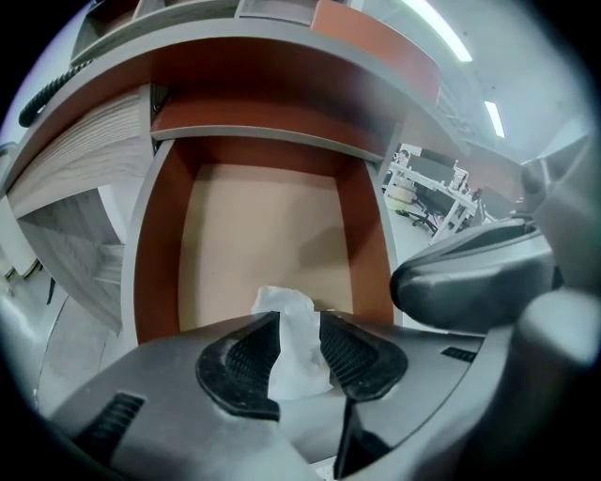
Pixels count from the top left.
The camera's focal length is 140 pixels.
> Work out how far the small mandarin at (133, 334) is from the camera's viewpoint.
Not in this picture.
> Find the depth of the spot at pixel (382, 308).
~102 mm.
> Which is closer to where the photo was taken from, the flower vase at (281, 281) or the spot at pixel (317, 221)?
Not found.
